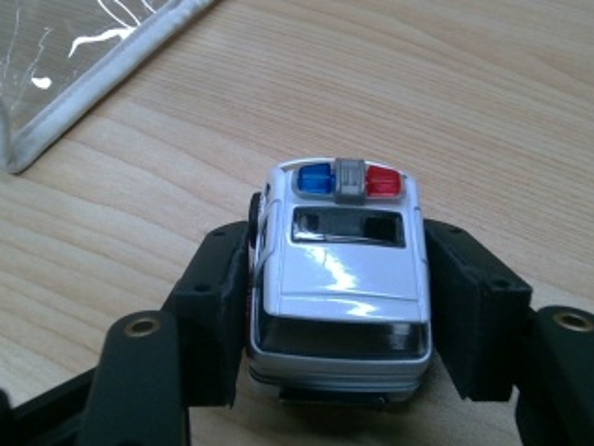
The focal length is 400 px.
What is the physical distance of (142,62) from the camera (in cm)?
16.6

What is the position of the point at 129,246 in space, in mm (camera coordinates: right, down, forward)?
(-50, 7, 121)

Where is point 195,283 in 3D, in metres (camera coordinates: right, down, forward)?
(-0.017, 0.010, 0.070)

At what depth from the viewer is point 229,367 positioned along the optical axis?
0.231 ft

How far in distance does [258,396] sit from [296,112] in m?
0.098

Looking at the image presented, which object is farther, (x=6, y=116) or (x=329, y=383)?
(x=6, y=116)

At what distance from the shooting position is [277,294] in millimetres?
73

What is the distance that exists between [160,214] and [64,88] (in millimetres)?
76

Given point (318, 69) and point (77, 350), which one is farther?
point (318, 69)

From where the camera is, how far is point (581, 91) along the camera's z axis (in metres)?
0.156

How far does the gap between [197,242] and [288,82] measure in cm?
7.7

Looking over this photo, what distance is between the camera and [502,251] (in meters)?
0.120

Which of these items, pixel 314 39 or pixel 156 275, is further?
pixel 314 39

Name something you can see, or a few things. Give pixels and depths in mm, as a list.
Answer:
- toy police car (340,270): 75 mm

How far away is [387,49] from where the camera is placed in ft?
0.558

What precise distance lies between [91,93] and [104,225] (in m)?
0.059

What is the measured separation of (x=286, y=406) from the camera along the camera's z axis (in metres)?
0.097

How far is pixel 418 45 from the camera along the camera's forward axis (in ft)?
0.561
